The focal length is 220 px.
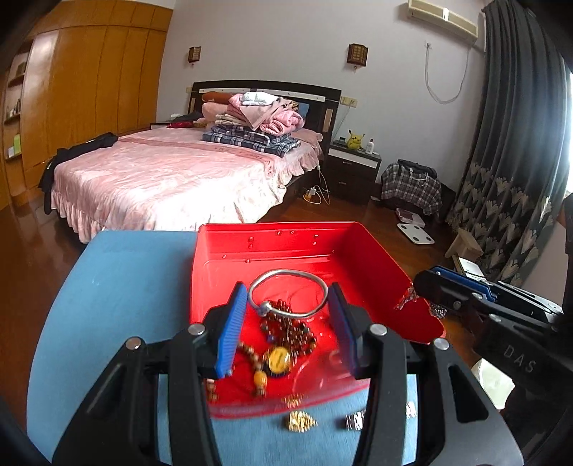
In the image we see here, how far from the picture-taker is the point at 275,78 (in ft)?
6.569

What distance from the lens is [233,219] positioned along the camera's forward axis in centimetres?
86.3

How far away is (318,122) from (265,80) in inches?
32.19

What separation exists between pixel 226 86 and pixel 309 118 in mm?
1146

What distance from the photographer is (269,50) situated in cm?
184.0

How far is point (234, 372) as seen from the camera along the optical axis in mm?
184

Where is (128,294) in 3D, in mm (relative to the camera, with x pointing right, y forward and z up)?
(-216, 232, -79)

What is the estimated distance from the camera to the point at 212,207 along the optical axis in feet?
2.431

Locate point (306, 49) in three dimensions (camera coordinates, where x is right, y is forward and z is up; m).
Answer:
(0.192, 1.733, 1.988)

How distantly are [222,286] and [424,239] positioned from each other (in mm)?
1797

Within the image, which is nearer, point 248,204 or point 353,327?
point 353,327

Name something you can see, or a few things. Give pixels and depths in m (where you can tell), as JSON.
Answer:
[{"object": "dark nightstand", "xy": [352, 168], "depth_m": 1.843}, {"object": "pink bed", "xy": [172, 179], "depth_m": 0.677}, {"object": "red open box", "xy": [268, 246], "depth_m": 0.329}, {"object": "silver bangle", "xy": [286, 273]}, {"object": "yellow pendant", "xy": [279, 360], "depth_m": 0.197}]

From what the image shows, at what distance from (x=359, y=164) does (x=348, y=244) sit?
167.5cm

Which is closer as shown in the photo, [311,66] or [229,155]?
[229,155]

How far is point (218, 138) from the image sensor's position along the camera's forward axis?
4.155 ft

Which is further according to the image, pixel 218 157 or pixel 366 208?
pixel 366 208

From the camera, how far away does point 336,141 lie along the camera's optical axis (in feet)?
6.714

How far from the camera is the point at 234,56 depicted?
197.0 cm
